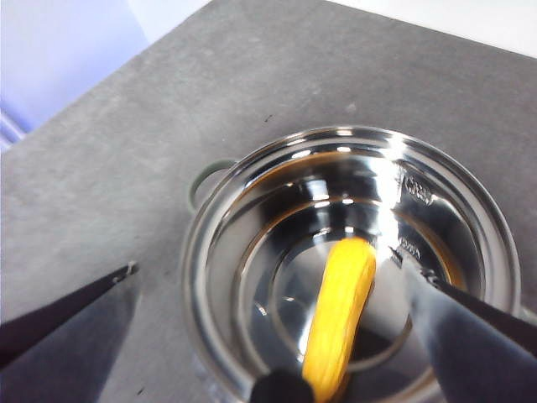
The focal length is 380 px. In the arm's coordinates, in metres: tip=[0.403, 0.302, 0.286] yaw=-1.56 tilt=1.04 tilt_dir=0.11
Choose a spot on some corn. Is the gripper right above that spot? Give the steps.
Corn: at (349, 269)
Going straight down, the gripper lands at: (311, 384)
Offset right in the image: about 0.036 m
Offset up in the image: about 0.082 m
Image right, in the arm's axes = (cos(yaw), sin(yaw)) = (cos(-1.56), sin(-1.56)) = (0.011, -1.000)
Image up, in the arm's axes = (-sin(yaw), cos(yaw)) = (1.000, 0.011)
Move = offset right * image right + offset up * image up = 0.036 * (0.011, -1.000) + 0.082 * (1.000, 0.011) = (0.082, -0.035) m
Target = tip + move = (0.403, 0.302) + (0.082, -0.035) = (0.485, 0.267) m
Distance to move = sqrt(0.082^2 + (-0.035)^2) = 0.089 m
Lined up (within 0.02 m)? 0.089 >= 0.02, so no
